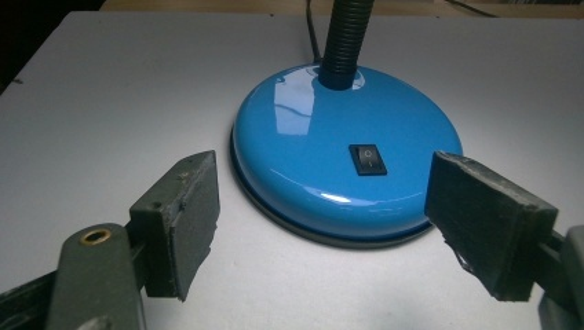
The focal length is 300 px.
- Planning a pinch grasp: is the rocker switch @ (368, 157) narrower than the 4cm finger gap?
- Yes.
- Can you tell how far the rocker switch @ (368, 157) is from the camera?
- Around 15.6cm.
